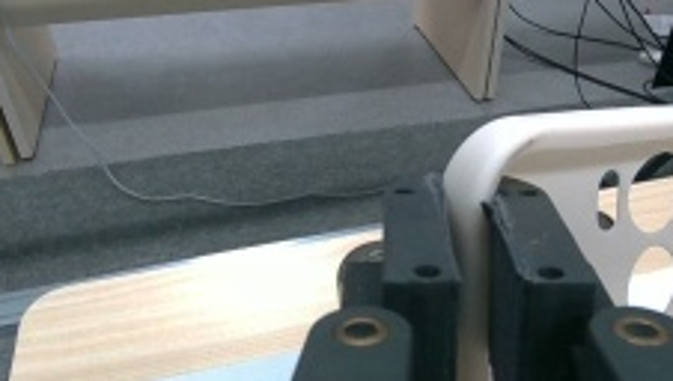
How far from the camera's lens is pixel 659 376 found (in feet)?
0.20

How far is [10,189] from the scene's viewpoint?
5.050 ft

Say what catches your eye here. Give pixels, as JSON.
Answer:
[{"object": "case", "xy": [611, 230]}]

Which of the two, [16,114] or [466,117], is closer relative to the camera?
[16,114]

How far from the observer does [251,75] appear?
1.96 metres

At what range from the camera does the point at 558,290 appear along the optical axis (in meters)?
0.07

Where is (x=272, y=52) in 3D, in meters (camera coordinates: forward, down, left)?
(2.092, -0.443, 0.199)

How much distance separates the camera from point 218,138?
1.70 meters

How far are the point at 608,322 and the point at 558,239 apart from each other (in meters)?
0.02

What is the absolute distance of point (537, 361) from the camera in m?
0.08

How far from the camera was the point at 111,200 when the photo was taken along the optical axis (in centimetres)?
150.0

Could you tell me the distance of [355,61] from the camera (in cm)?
203.5

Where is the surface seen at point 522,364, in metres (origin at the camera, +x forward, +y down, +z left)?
(0.076, 0.021, -0.023)

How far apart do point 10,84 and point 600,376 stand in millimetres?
1697

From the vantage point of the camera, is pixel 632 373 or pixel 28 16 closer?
pixel 632 373

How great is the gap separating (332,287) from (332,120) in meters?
1.39

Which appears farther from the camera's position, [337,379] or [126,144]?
[126,144]

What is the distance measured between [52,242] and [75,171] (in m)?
0.25
